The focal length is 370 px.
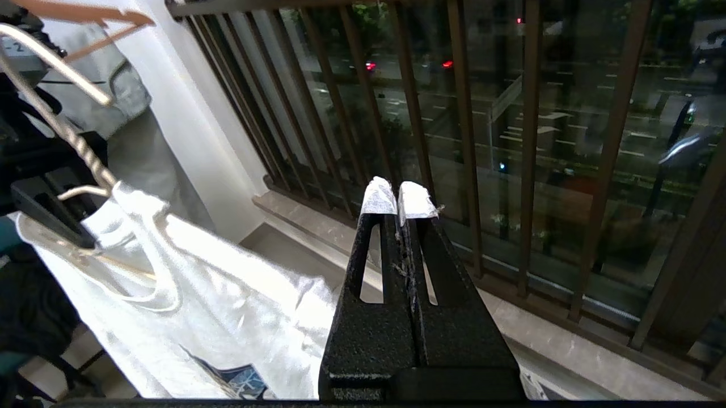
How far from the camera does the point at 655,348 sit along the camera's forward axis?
0.80 metres

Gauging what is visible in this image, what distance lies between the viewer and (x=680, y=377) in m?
0.78
